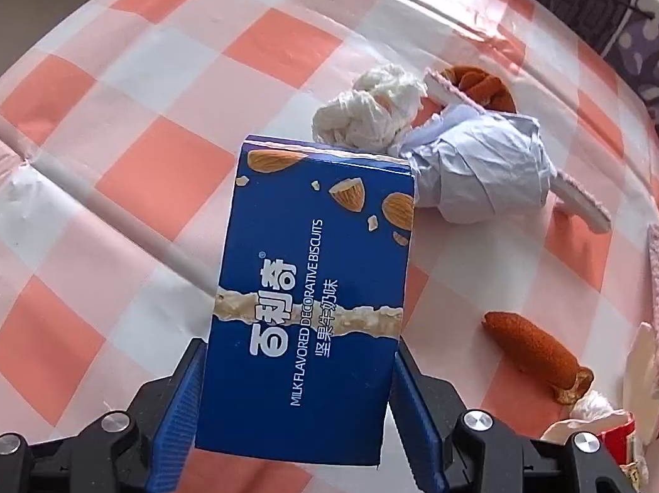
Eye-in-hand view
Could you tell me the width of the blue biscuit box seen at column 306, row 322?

I'd estimate 5.3 cm.

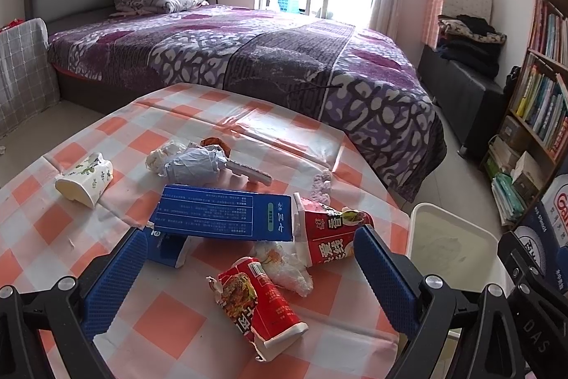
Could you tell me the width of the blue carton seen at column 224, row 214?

I'd estimate 5.4 cm.

